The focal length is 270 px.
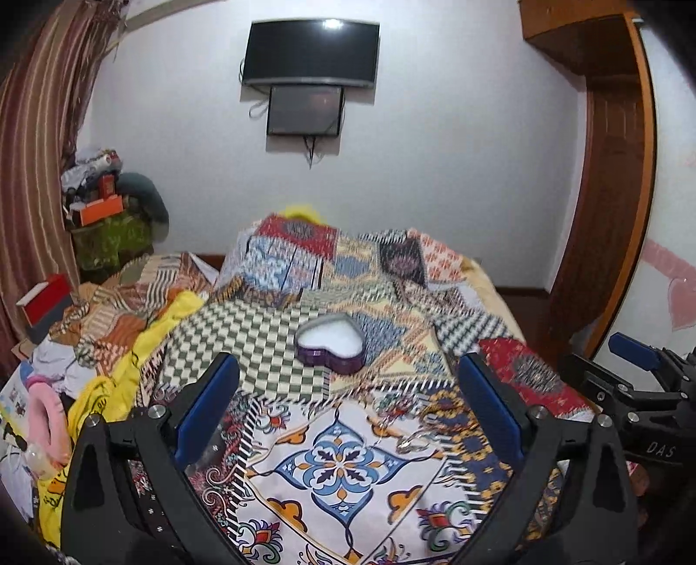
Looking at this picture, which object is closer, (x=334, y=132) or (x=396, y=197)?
(x=334, y=132)

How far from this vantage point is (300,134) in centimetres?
127.8

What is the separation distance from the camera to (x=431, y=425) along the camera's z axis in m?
0.241

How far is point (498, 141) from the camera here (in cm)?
139.1

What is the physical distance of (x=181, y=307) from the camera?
0.554 metres

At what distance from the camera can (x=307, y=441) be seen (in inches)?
8.96

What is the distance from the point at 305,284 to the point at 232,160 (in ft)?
3.829

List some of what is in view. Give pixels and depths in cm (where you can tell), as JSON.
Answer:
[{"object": "purple heart-shaped box", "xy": [330, 346], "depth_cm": 35.5}, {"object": "red box", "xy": [44, 300]}, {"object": "TV", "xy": [310, 53], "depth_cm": 105.7}, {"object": "patterned bedspread", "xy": [335, 460], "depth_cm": 19.7}]

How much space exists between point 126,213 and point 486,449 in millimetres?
1804

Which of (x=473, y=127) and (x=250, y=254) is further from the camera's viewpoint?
(x=473, y=127)

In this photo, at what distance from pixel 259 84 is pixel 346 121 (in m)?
0.563

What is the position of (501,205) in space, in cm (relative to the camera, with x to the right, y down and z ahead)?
(107.2, -52.1, 160.2)

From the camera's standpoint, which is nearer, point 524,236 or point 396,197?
point 396,197

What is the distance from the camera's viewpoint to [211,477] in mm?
178

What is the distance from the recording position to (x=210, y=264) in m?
0.989

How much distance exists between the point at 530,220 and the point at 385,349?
6.350 feet

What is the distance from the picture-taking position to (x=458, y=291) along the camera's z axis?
726mm

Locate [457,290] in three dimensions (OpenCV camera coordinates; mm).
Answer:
(317, 30, 731)
